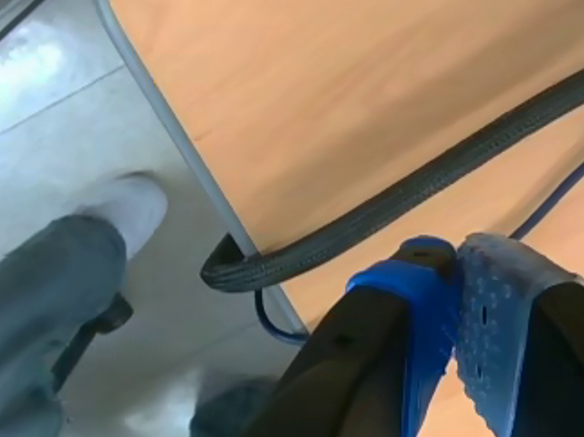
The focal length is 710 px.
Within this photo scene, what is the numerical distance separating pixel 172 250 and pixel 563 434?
1.044 metres

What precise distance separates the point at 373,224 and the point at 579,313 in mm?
230

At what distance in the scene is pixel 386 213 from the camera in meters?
0.322

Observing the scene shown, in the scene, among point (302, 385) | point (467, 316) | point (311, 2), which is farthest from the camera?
point (311, 2)

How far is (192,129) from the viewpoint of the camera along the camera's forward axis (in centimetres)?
33.9

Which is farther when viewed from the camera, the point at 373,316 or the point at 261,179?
the point at 261,179

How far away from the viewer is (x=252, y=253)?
358 millimetres

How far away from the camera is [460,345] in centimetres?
12.7

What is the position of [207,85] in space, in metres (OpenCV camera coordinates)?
(-0.037, -0.060, 0.332)

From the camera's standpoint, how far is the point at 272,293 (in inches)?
14.42

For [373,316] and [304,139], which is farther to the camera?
[304,139]

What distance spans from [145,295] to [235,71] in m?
0.854

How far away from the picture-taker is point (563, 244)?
36.0 centimetres

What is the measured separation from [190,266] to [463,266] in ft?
3.333

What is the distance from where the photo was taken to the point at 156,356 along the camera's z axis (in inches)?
46.25

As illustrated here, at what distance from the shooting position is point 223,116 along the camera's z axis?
337 millimetres

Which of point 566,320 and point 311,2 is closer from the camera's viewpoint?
point 566,320

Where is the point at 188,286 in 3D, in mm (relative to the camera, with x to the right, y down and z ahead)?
(-156, 106, 1132)

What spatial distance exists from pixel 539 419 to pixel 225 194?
26.3 centimetres

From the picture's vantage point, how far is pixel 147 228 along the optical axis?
104.6 centimetres

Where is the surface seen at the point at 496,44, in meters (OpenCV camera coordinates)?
(0.095, -0.081, 0.323)

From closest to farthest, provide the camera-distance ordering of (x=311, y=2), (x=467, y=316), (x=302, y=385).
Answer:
(x=302, y=385)
(x=467, y=316)
(x=311, y=2)

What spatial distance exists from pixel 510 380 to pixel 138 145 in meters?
0.998
